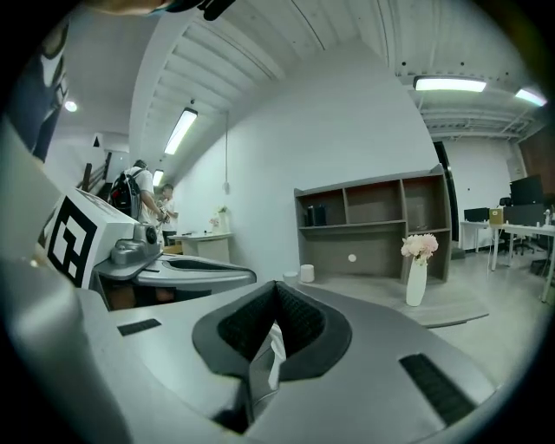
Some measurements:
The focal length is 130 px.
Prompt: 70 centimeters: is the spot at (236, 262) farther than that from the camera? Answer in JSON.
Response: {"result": true}

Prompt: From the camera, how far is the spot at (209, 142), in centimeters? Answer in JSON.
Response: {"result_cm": 183.5}

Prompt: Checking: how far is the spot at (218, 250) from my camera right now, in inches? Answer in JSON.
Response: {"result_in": 42.4}

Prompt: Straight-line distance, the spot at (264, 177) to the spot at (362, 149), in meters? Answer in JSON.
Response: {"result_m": 0.821}

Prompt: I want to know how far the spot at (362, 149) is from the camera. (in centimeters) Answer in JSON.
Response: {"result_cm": 68.4}

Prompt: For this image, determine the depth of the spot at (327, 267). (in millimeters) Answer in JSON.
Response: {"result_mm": 845}

